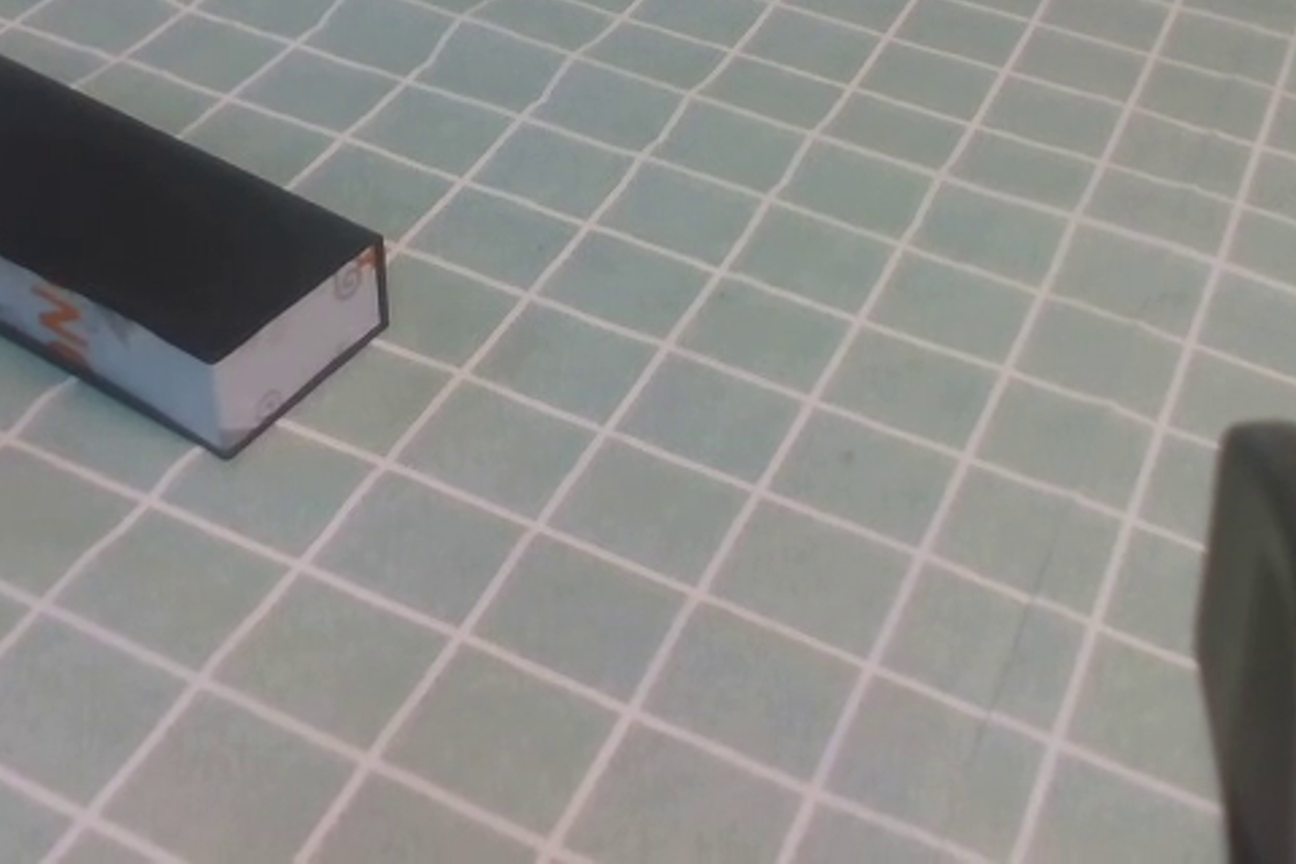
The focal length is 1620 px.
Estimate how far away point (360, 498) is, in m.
0.436
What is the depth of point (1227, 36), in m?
0.646
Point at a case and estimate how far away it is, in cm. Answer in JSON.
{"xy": [117, 247], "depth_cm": 45.7}
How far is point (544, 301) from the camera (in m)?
0.501
